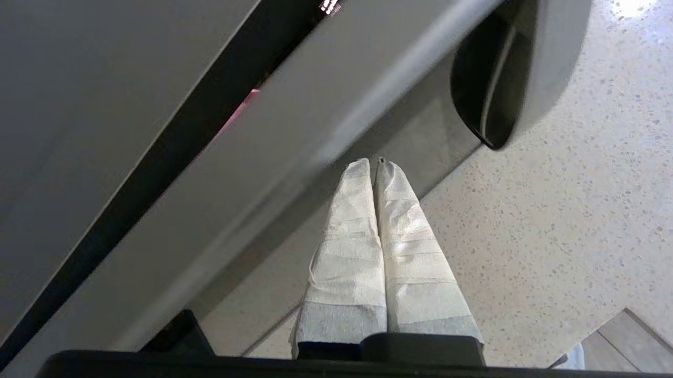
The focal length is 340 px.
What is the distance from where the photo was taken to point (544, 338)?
0.321 metres

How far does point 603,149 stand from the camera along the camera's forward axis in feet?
1.048

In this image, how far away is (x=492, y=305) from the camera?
338mm

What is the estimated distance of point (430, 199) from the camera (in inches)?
14.47

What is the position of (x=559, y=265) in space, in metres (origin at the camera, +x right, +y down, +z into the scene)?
(0.213, 0.072, 0.323)

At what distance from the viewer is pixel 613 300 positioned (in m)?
0.306

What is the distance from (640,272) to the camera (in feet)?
0.991

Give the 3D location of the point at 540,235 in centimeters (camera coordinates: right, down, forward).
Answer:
(19.9, 4.4, 33.0)

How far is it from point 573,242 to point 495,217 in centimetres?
7.2

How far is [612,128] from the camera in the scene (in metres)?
0.319

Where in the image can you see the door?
[336,105]

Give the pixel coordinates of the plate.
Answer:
(245,105)

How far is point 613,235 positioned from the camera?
31.1 centimetres

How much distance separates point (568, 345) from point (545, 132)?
20.5 cm

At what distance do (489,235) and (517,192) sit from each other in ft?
0.169

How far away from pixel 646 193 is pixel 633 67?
120 millimetres
